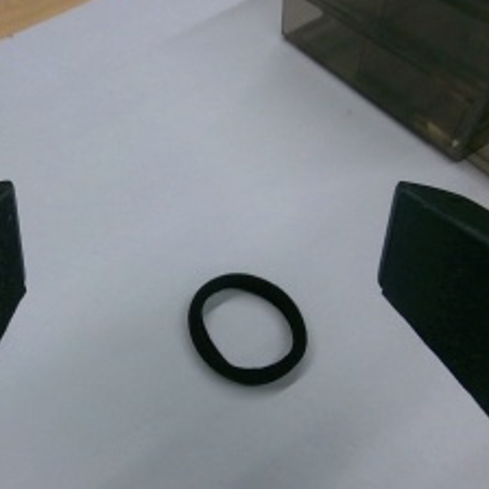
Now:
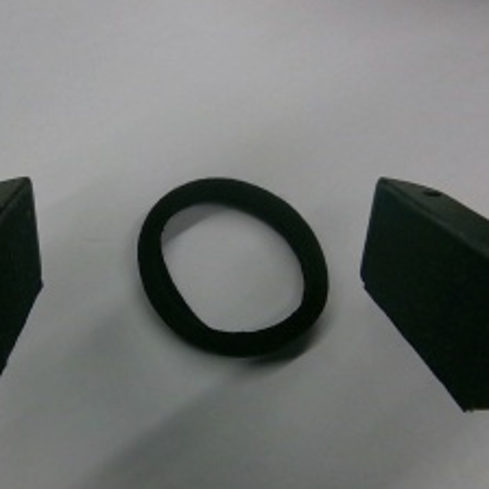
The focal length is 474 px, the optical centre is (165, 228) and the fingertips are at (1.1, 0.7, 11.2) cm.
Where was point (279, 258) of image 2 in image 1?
[276, 324]
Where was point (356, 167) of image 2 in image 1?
[328, 263]
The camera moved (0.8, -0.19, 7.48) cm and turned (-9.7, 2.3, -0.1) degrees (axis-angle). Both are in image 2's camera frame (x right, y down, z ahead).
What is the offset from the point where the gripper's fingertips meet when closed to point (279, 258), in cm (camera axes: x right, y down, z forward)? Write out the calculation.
Match in image 1: (276, 324)
Lens distortion: small
With the camera's turn undone = (276, 324) rotated by (9.7, -2.3, 0.1) degrees = (254, 242)
Shift in x = 254 - 279 = -25 px
Pixels from centre = 254 - 165 = 89 px
Depth = (focal length · move right - pixels from centre · move ahead) / shift = (474 · 0.8 - 89 · 7.48) / (-25) = (379.2 - 665.72) / (-25) = -286.52 / (-25) = 11.5 cm
Right of the camera = (x - centre x) · depth / focal length = (279 - 165) · 11.5 / 474 = 2.8 cm
Down from the camera = (y - centre y) · depth / focal length = (258 - 228) · 11.5 / 474 = 0.7 cm
From the fingertips = (right, down, depth) - fingertips = (2.8, 0.7, 11.5) - (1.1, 0.7, 11.2) = (1.7, 0.0, 0.3) cm
Between the fingers? yes
